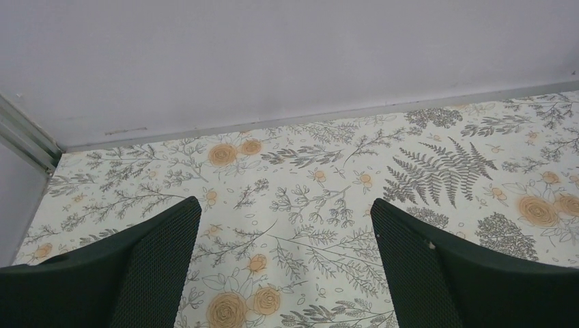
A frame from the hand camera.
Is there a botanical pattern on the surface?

Yes, the surface has a botanical pattern.

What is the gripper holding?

Nothing visible.

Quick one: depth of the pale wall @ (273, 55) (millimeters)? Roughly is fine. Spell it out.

Three hundred sixty-five millimetres

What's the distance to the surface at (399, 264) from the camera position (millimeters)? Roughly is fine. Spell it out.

One hundred fourteen millimetres

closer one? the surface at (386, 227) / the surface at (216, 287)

The surface at (386, 227)

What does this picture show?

Two dark gripper fingers are over a white surface printed with flowers, ferns and leafy sprigs, with a plain pale wall behind it.

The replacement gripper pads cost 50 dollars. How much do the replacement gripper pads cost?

The replacement gripper pads cost 50 dollars.

